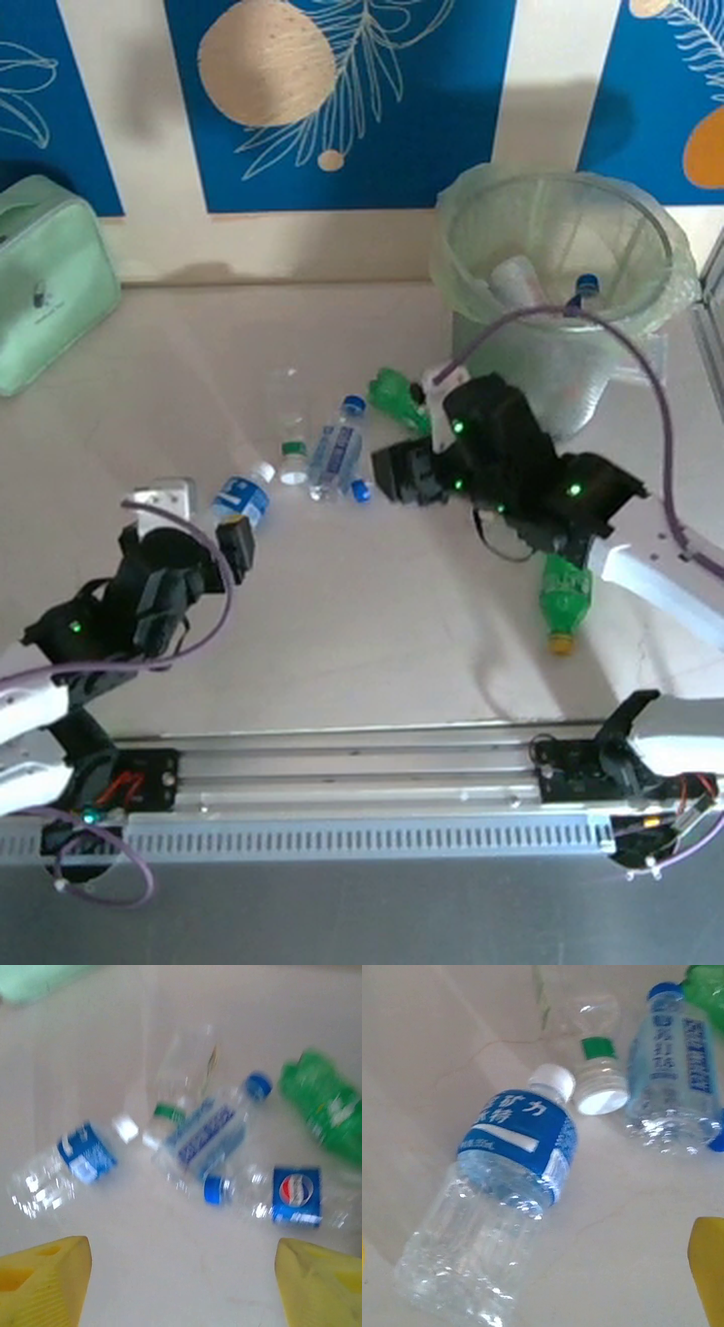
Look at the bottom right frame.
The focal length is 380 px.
**0.04 meters forward along the gripper axis — would that still leave it short of the blue-labelled bottle at (509, 1194)? (yes/no)**
Yes

